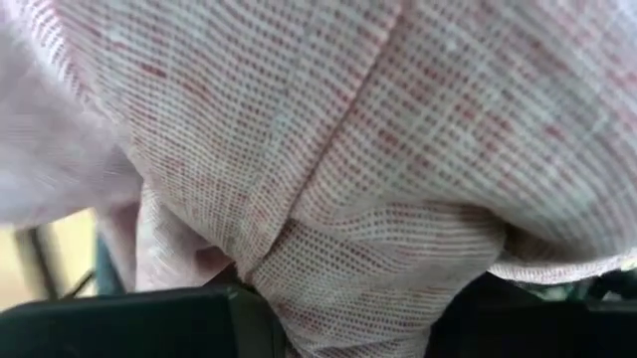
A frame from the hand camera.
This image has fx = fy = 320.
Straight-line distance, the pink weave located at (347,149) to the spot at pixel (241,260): 3.4 centimeters.
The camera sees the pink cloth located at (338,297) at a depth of 6.4 centimeters.
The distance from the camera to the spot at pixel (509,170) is 5.5 centimeters.
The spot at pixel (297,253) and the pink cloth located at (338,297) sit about 1.2 centimeters from each other.
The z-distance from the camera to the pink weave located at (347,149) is 5.8 centimeters.
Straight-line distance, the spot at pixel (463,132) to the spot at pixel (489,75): 1.0 centimeters.
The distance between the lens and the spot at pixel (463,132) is 5.4 centimeters.
